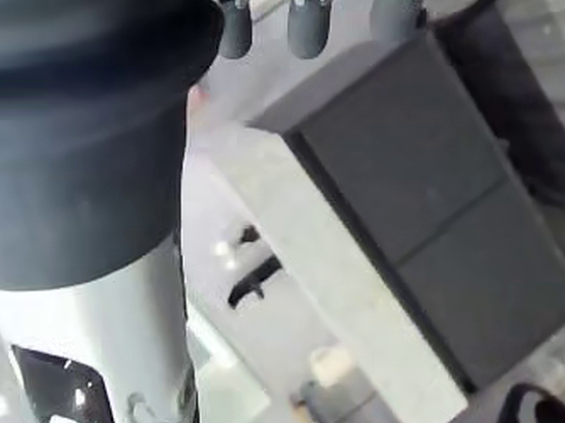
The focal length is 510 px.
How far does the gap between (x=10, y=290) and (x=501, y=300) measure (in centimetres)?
124.5

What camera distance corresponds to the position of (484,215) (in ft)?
3.731

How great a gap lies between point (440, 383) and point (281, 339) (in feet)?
1.640

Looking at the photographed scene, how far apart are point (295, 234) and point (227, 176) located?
183 millimetres

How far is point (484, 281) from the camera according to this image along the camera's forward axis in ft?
3.842

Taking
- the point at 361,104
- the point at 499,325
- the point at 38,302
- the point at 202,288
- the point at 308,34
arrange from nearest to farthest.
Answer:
the point at 38,302, the point at 308,34, the point at 361,104, the point at 499,325, the point at 202,288

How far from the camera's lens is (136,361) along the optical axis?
3.92 inches

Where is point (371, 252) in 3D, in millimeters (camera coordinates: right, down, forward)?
(184, 83, 1094)

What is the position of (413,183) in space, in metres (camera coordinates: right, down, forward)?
(0.271, -0.061, 1.081)

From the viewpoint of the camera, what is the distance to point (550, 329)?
1250mm

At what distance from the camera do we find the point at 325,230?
3.490 feet

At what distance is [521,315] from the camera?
121.3 centimetres

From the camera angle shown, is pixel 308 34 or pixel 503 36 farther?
pixel 503 36

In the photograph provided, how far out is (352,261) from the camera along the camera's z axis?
3.582ft

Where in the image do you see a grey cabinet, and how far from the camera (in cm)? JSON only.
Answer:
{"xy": [416, 200], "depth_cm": 109.1}

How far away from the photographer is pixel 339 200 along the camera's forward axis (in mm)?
1052

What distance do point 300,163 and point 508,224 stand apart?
497 millimetres

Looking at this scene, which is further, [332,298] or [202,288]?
[202,288]
